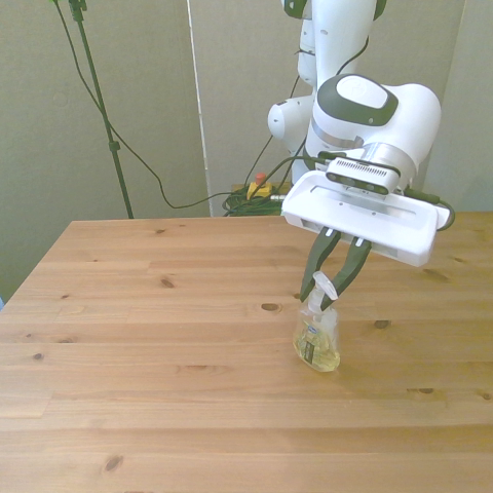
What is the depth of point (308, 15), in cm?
65.4
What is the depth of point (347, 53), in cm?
68.2
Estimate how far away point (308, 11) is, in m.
0.65
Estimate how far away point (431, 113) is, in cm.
54.4
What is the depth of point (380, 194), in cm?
50.8
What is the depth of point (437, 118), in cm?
54.9
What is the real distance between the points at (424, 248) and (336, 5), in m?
0.42
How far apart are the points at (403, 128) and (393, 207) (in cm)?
11.2
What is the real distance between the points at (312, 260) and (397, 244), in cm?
10.2
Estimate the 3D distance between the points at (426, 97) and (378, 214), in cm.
18.9
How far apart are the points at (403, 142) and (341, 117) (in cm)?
8.6
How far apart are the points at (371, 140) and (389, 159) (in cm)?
4.5
